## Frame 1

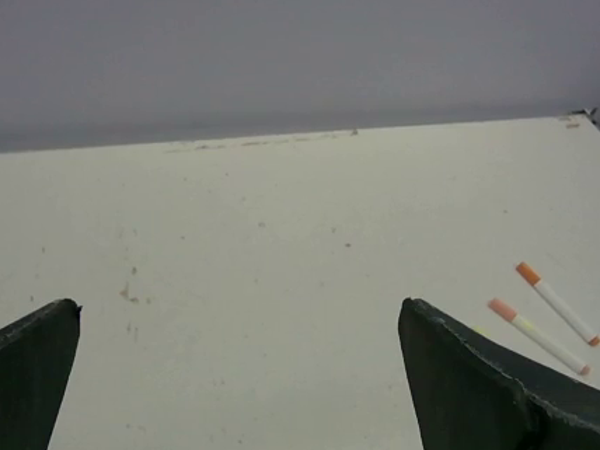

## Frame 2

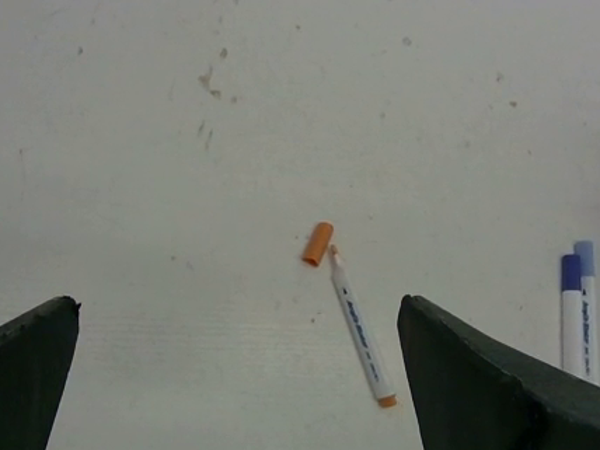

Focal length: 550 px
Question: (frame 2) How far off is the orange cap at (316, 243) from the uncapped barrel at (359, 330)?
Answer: About 0.065 meters

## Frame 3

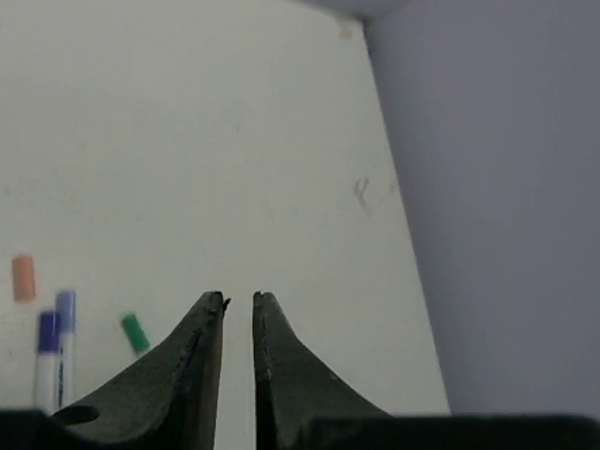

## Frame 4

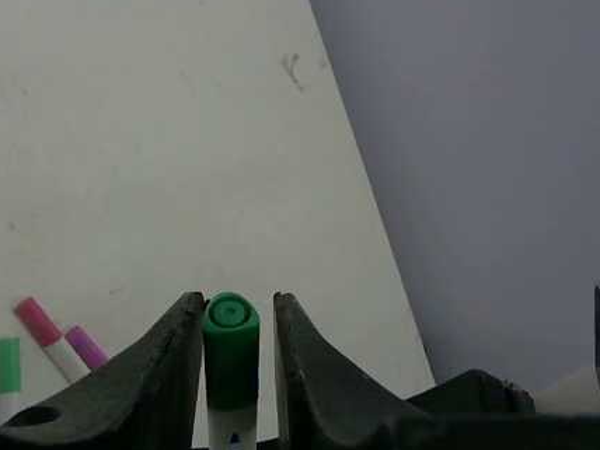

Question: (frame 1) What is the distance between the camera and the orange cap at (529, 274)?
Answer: About 0.696 meters

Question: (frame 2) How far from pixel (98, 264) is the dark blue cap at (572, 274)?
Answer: About 0.348 meters

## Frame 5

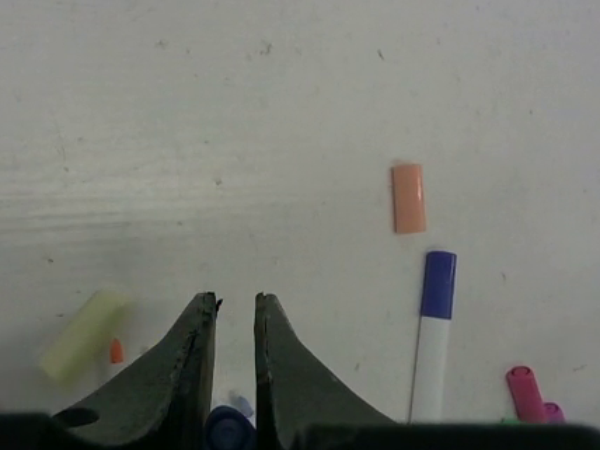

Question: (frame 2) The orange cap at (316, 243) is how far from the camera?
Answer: About 0.380 meters

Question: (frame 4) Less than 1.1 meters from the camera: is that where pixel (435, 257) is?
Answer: Yep

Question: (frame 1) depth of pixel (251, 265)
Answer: About 0.627 meters

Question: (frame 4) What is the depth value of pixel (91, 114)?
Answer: About 0.392 meters

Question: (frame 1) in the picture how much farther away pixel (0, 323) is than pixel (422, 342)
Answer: About 0.396 meters

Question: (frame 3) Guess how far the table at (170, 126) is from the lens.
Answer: About 0.507 meters

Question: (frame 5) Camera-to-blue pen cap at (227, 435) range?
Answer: About 0.100 meters

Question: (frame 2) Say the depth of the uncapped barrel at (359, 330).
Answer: About 0.371 meters

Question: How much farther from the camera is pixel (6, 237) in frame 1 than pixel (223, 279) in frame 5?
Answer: 0.386 meters

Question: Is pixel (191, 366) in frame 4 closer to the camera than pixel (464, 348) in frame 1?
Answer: Nope

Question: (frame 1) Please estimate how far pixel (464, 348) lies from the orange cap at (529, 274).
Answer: About 0.645 meters

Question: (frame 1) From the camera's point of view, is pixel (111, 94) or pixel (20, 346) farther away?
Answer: Pixel (111, 94)

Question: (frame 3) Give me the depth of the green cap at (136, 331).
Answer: About 0.427 meters

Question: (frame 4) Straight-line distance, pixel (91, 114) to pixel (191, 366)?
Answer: About 0.315 meters

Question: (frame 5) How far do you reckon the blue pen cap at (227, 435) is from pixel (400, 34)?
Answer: About 0.208 meters

